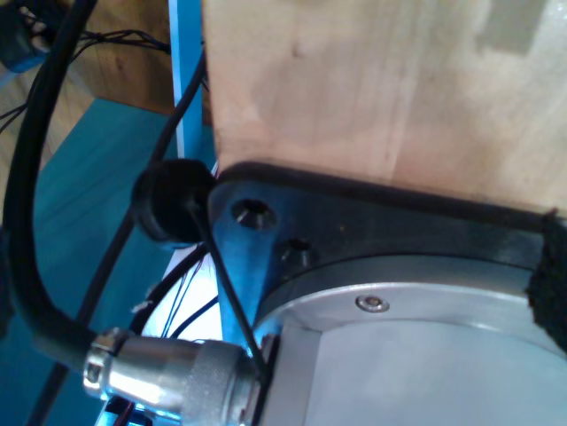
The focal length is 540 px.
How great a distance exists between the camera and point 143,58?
3.925 feet

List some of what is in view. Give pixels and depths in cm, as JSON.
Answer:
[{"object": "arm base plate", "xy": [372, 230], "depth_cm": 13.4}]

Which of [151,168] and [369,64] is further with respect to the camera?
[151,168]

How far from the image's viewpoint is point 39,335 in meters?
0.168

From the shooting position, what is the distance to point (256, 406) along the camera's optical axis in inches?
5.41

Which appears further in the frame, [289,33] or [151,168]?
[151,168]

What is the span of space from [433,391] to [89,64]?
4.263 feet

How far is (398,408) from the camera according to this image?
0.397ft

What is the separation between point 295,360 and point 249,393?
0.048ft

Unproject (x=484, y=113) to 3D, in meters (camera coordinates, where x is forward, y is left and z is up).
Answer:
(0.109, -0.041, 0.021)

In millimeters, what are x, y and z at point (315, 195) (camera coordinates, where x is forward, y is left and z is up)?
(130, -8, 5)

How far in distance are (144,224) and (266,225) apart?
0.033 meters

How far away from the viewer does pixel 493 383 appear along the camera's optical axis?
122mm

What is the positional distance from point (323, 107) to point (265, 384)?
0.073m

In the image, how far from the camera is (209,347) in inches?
6.21

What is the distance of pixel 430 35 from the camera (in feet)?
0.327

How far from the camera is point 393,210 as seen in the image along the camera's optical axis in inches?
5.03
